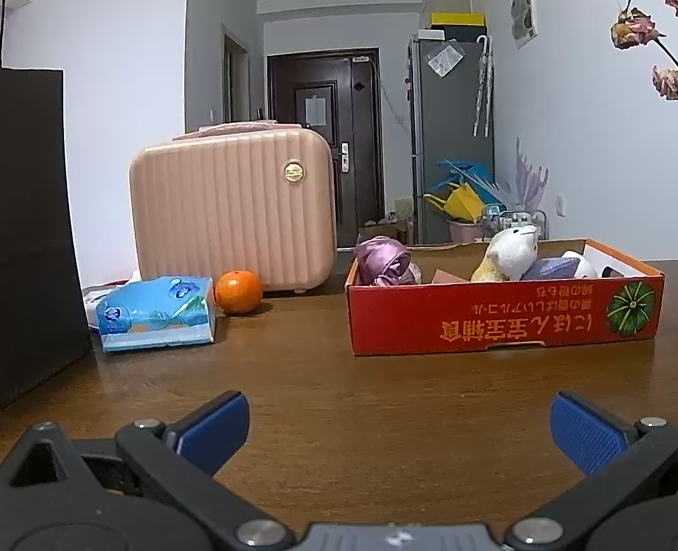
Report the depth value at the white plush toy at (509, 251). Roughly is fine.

~19 inches

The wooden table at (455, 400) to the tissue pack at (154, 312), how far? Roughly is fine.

~13 inches

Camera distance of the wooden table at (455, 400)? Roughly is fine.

~14 inches

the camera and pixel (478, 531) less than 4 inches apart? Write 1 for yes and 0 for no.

1

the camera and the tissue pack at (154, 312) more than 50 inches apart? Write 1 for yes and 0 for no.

0

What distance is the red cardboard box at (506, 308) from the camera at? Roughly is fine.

~17 inches

